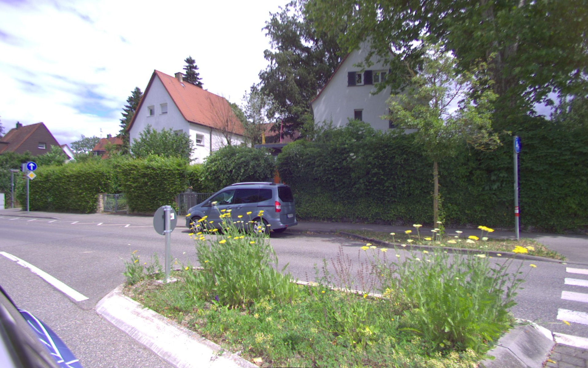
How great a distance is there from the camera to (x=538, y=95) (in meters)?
9.95

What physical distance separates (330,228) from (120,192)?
16.8 metres

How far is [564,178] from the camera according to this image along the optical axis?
9258 mm

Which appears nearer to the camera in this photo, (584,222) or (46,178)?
(584,222)

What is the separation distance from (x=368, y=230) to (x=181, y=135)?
61.1 ft

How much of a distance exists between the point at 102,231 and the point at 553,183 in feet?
51.1

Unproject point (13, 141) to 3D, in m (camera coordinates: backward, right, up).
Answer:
(-46.20, -41.74, 6.09)

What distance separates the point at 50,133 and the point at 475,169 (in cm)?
5684

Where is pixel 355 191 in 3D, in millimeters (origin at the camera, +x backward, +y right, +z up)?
(-11797, 2564, -318)

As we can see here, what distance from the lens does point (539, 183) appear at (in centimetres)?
943

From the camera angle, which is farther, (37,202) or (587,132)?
(37,202)

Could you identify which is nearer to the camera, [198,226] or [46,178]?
[198,226]

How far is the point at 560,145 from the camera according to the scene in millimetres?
9160

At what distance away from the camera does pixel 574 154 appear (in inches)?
352

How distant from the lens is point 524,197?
9.61 metres

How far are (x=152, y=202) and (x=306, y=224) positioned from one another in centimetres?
963

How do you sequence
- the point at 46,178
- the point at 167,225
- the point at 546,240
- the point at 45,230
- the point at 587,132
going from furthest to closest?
1. the point at 46,178
2. the point at 167,225
3. the point at 45,230
4. the point at 587,132
5. the point at 546,240

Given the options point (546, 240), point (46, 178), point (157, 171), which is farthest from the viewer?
point (46, 178)

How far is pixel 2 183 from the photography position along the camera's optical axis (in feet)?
89.5

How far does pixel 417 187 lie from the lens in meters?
11.1

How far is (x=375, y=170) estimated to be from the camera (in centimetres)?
1147

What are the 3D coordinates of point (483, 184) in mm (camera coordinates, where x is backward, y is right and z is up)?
(-10269, 6528, -63)

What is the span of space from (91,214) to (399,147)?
62.2 ft
